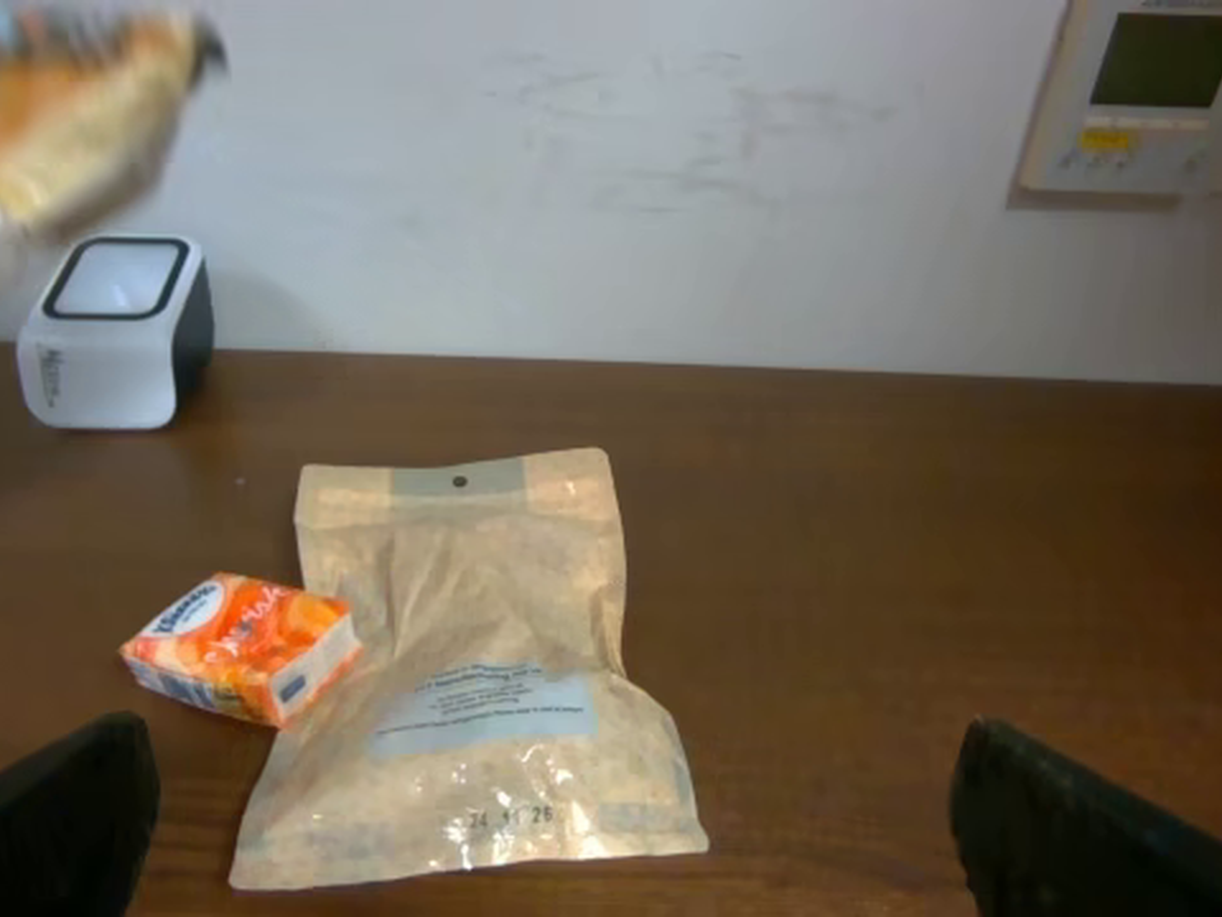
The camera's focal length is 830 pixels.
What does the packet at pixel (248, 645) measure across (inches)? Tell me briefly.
Maybe 2.0 in.
